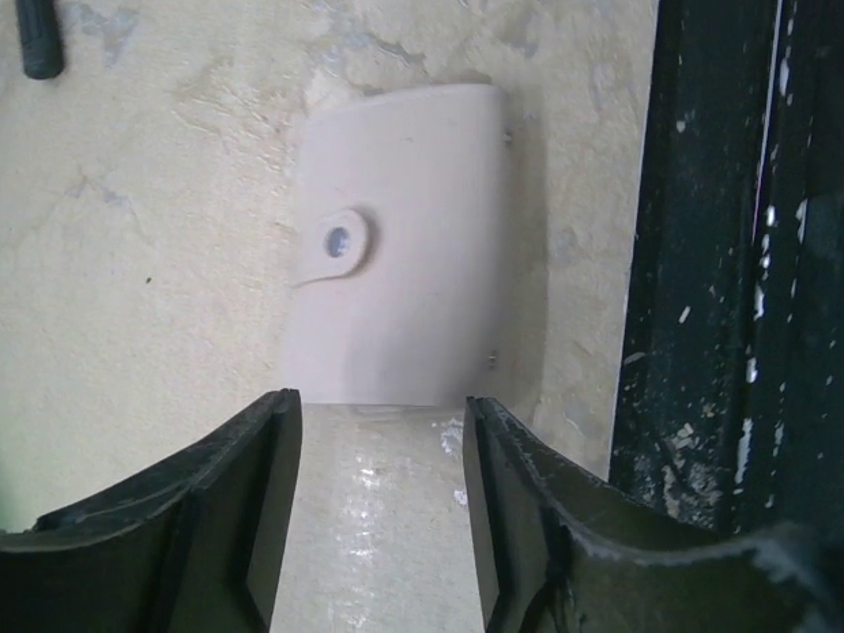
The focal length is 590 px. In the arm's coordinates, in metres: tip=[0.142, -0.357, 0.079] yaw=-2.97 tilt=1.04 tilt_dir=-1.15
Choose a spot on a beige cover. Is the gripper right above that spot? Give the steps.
Beige cover: at (392, 323)
Where the gripper would land: (431, 404)
Error right in the image ≈ -0.012 m
Error up in the image ≈ 0.025 m
Image right, in the arm's axes = (cos(yaw), sin(yaw)) = (cos(-2.97), sin(-2.97)) = (-0.985, -0.171)
Image up, in the arm's axes = (-sin(yaw), cos(yaw)) = (0.171, -0.985)
Move = error right × image right + error up × image up = -0.012 × (-0.985, -0.171) + 0.025 × (0.171, -0.985) = (0.016, -0.023) m
New position = tip + move = (0.142, -0.357) + (0.016, -0.023) = (0.158, -0.380) m
Length of the move = √(0.016² + (-0.023)²) = 0.028 m
Lined up (within 0.02 m)? 0.028 ≥ 0.02, so no
